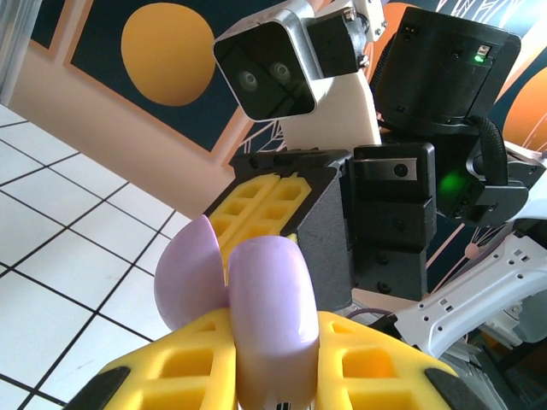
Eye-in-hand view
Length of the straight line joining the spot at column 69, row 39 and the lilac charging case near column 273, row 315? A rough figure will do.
74 cm
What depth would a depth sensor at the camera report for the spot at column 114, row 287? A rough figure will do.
42 cm
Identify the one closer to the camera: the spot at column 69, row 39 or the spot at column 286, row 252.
the spot at column 286, row 252
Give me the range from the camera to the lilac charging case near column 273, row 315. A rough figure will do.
7 cm
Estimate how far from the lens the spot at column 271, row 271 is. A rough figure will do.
8 cm
